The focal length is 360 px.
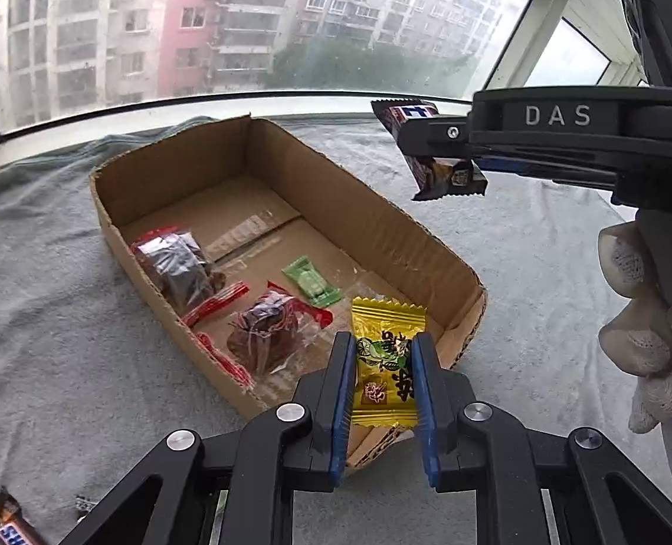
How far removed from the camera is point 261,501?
0.178ft

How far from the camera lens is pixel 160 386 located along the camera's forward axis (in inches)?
7.71

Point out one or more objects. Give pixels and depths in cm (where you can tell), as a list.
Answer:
- cardboard box (166, 164): 26.2 cm
- small green packet (313, 279): 27.4 cm
- yellow candy packet (384, 364): 11.2 cm
- grey towel (6, 330)

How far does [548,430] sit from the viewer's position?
0.767 ft

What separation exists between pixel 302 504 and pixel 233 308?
0.430 feet

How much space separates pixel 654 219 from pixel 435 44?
54.7cm

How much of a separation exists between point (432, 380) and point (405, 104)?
0.504 ft

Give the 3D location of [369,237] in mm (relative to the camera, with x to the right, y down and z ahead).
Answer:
(27, -28, 288)

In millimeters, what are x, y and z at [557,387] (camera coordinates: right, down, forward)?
(191, 106, 265)

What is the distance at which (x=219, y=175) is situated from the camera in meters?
0.314

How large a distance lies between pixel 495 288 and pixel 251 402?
267mm

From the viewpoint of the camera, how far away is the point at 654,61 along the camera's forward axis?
0.210ft

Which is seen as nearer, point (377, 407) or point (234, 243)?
point (377, 407)

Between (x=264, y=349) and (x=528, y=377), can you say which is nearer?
(x=264, y=349)

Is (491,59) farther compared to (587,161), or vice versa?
(491,59)

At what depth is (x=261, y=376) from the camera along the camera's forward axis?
0.207 metres

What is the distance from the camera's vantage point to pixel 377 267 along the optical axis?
0.293 m

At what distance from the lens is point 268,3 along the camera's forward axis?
0.327 meters
